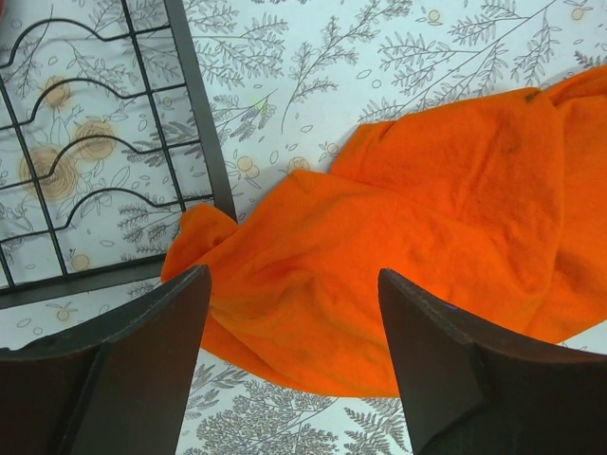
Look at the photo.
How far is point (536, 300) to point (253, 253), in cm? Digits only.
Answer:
19.0
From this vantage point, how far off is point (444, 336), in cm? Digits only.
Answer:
8.4
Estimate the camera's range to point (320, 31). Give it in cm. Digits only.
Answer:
25.7
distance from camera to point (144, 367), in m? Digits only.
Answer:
0.089
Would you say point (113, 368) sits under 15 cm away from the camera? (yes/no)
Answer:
Yes.
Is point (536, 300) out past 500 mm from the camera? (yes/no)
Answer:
No.
